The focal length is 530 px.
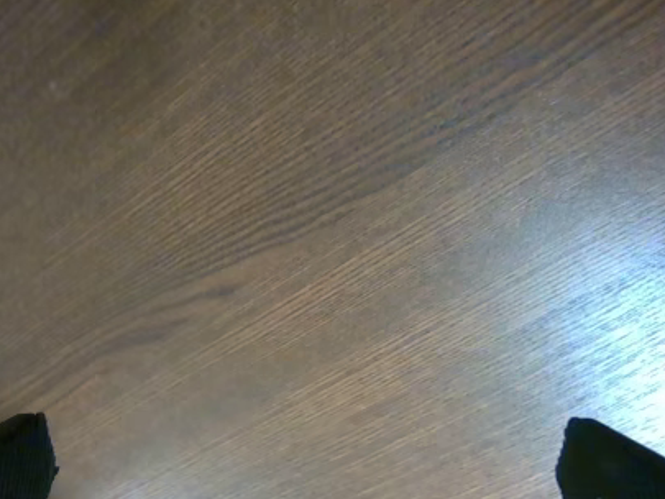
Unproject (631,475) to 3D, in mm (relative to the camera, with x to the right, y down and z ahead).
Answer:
(42, 32, 77)

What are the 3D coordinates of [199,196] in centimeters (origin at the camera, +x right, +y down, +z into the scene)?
(-7.1, -2.8, 27.8)

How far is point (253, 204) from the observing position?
27.7cm

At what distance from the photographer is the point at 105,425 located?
12.74 inches

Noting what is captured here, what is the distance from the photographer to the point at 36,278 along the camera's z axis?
0.299 m

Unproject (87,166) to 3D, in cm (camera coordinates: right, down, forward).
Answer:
(-13.2, -4.5, 27.8)

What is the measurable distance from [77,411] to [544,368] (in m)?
0.275

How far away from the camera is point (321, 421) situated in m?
0.309

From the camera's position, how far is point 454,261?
27.7 cm

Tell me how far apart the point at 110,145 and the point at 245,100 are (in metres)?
0.077

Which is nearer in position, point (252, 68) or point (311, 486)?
point (252, 68)

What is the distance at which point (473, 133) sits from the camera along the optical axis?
25.9cm

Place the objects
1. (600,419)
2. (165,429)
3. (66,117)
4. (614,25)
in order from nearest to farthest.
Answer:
(614,25)
(66,117)
(600,419)
(165,429)

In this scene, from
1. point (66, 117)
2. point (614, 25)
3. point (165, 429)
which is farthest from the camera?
point (165, 429)

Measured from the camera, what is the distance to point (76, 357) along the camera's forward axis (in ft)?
1.023

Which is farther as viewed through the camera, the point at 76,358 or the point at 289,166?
the point at 76,358

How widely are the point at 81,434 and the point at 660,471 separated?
336mm

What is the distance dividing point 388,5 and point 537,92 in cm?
8.0

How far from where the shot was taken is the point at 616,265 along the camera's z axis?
27.1 centimetres

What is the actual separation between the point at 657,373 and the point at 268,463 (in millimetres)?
220

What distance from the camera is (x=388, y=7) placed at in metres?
0.246

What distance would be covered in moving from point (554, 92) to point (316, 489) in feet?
0.839

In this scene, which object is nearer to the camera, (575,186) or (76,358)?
(575,186)
